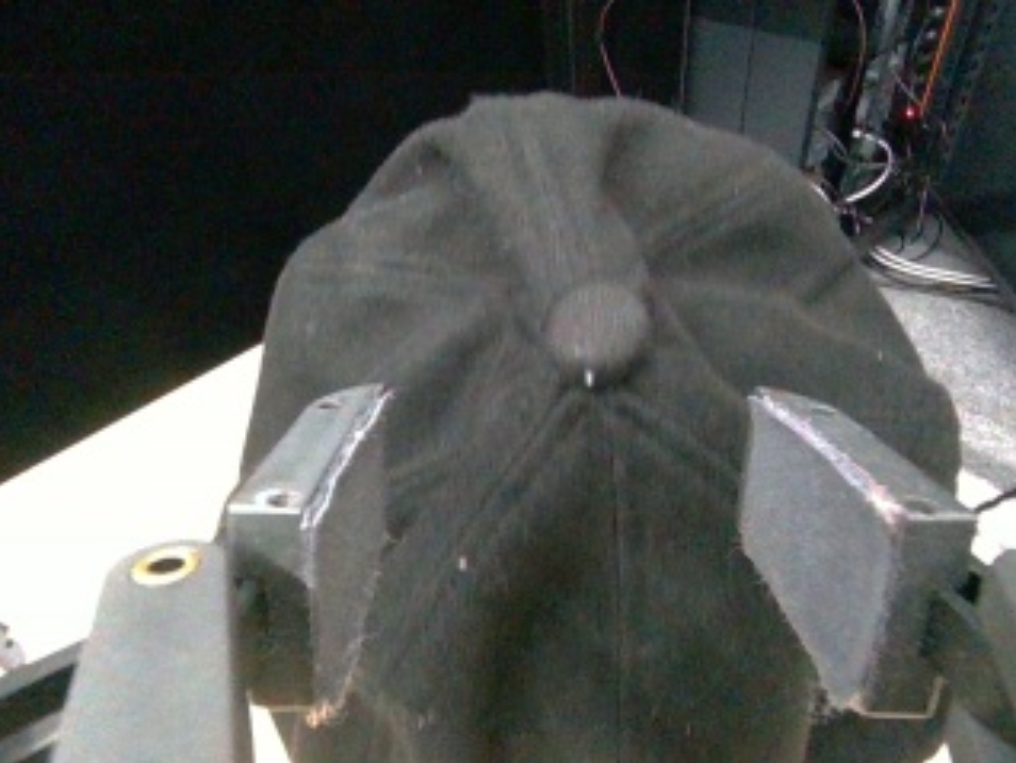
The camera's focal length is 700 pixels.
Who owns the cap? The photo can't tell me that.
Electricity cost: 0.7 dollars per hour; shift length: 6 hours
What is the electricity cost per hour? 0.7 dollars per hour
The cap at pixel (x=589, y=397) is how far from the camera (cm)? 13.0
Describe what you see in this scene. A dark fabric cap with a round button on its crown sits on a white surface, with two gripper jaws in front of it. Behind it, the left side is very dark, and on the right there are cables and a small red light.
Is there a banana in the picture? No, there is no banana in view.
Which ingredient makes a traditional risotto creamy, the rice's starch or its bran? The rice's starch
